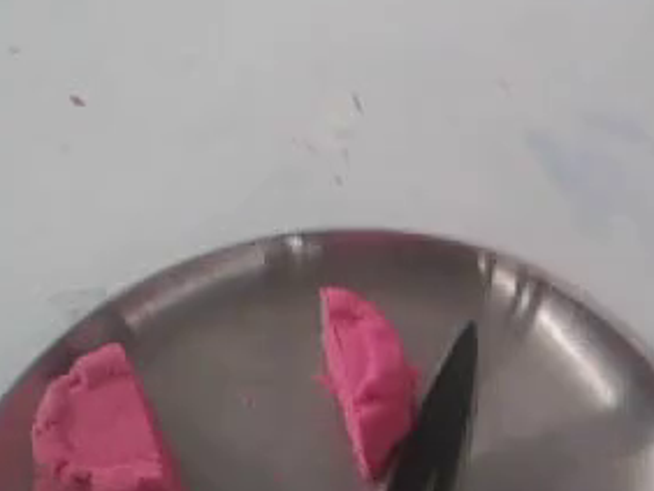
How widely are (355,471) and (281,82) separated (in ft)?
0.810

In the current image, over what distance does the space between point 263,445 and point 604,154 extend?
0.221 metres

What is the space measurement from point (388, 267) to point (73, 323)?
12.9 centimetres

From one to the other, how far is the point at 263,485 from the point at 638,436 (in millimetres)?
133

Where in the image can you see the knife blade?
[446, 415]

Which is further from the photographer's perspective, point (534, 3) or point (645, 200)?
point (534, 3)

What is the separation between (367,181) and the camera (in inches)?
20.50

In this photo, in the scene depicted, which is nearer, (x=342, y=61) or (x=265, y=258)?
(x=265, y=258)

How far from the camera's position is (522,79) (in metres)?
0.568

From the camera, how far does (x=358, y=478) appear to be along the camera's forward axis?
39.4cm

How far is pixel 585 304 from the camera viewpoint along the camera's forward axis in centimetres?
43.5

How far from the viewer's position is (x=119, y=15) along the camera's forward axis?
2.072 ft

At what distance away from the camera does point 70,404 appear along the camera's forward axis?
41.5 cm

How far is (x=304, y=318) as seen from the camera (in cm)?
44.8

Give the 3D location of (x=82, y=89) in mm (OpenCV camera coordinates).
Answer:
(-121, -78, 583)

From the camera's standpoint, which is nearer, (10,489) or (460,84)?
(10,489)

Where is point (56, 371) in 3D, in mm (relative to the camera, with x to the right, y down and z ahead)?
(-101, 47, 431)

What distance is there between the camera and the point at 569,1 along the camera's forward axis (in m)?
0.617
